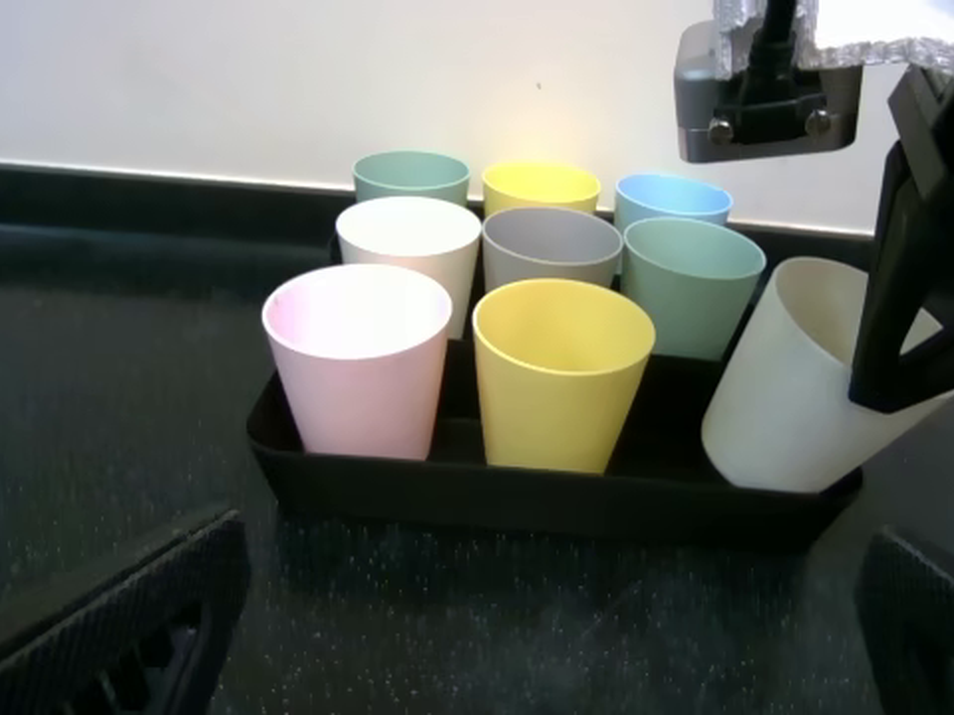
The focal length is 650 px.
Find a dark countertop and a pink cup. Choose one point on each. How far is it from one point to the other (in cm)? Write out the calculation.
Dark countertop: pixel (78, 420), depth ≈ 31.9 cm
Pink cup: pixel (358, 362), depth ≈ 23.9 cm
Difference across the image ≈ 16.3 cm
Depth difference = 31.9 - 23.9 = 8.0 cm
Distance = √(difference across the image² + depth difference²) = √(16.3² + 8.0²) = 18.2 cm
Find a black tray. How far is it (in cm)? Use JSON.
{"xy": [553, 503], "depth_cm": 25.9}
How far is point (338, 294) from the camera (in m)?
0.288
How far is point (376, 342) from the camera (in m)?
0.300
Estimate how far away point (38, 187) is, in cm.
47.2
